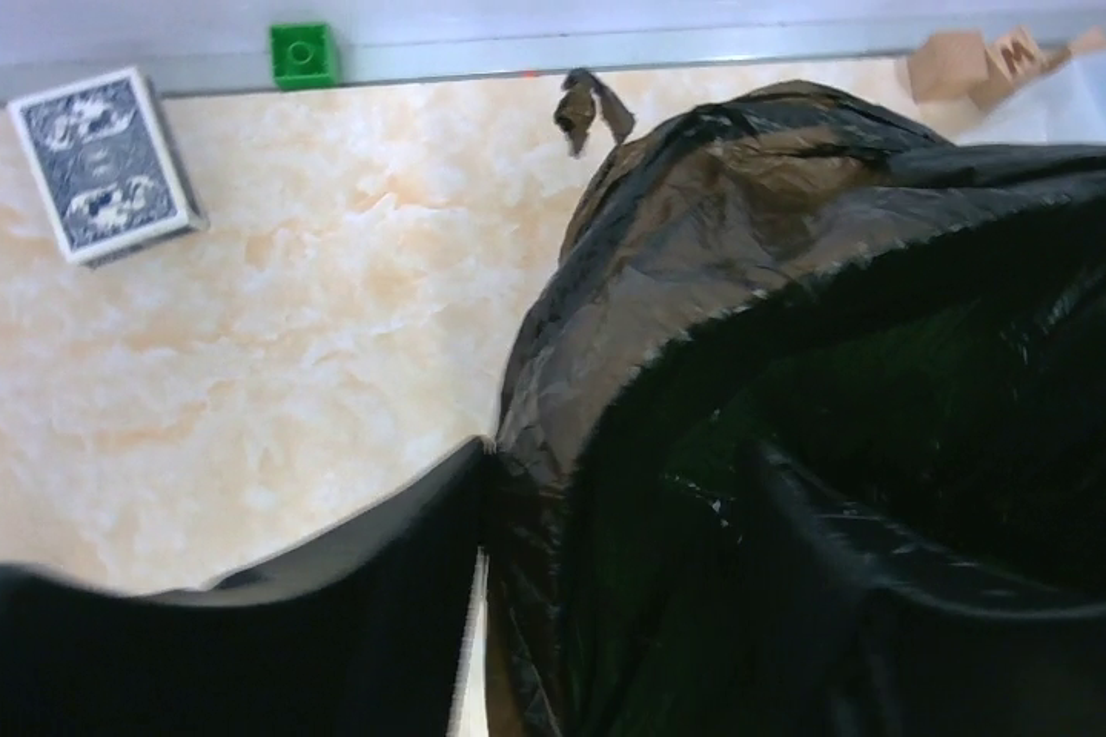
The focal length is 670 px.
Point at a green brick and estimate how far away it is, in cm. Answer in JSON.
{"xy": [303, 49], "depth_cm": 37.2}
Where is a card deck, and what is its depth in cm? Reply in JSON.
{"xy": [99, 161], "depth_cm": 34.1}
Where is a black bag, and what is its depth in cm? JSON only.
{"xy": [904, 384], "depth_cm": 15.2}
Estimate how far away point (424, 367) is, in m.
0.366
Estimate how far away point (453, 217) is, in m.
0.375
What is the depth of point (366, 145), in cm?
37.4
